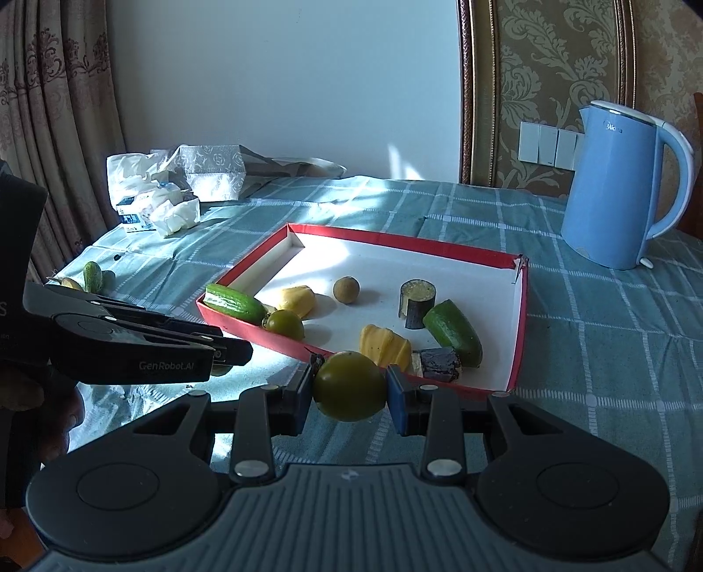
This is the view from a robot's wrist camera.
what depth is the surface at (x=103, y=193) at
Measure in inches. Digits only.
36.5
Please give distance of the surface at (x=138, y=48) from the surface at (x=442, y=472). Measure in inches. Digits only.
55.9
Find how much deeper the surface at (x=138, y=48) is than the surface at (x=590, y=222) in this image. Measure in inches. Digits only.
15.5
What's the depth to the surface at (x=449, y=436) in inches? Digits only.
2.7
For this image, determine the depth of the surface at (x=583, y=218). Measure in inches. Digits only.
15.1
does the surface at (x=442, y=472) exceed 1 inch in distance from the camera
yes
